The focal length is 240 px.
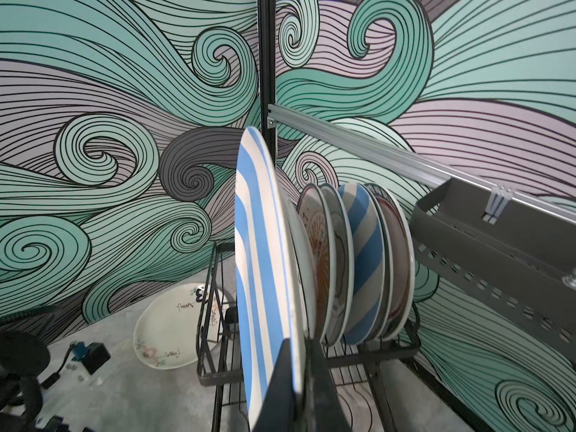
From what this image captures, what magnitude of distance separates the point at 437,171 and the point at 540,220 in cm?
12.9

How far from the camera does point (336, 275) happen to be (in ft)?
0.849

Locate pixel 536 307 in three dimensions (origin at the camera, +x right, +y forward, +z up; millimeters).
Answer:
(223, 207, -77)

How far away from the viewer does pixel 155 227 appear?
24.91 inches

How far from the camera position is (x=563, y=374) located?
13.24 inches

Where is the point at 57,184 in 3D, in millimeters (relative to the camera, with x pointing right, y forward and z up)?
(-433, 480, 55)

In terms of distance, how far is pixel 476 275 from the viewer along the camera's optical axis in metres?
0.239

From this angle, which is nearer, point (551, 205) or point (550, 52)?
point (550, 52)

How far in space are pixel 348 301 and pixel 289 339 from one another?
17.6 cm

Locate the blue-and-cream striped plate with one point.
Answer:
(262,262)

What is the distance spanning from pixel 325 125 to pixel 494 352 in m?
0.497

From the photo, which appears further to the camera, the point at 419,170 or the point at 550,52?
the point at 419,170

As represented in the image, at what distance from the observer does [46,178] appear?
466 millimetres

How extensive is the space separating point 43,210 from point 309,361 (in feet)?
2.045

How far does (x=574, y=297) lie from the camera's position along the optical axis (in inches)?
7.24

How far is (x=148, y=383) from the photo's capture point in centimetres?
48.3

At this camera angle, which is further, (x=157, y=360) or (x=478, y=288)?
(x=157, y=360)

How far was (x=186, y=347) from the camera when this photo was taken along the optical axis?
1.743ft
